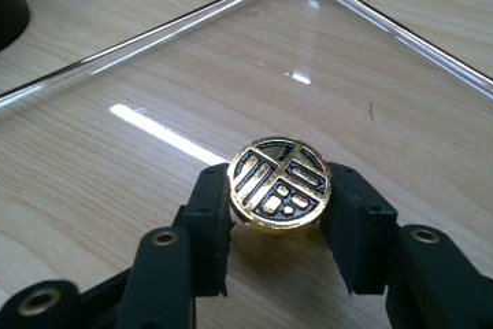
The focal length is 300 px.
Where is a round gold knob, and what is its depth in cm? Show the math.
Location: (277, 173)
Edge pixels: (230, 189), (328, 179)
Apparent size = √((328 - 230)² + (189 - 179)²) = 99 px
Actual size ≈ 2.7 cm
Distance from the camera = focal length · actual size / apparent size = 300 · 2.7 / 99 = 8.2 cm
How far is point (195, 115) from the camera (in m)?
0.146
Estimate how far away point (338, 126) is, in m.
0.139
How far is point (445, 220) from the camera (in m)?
0.115
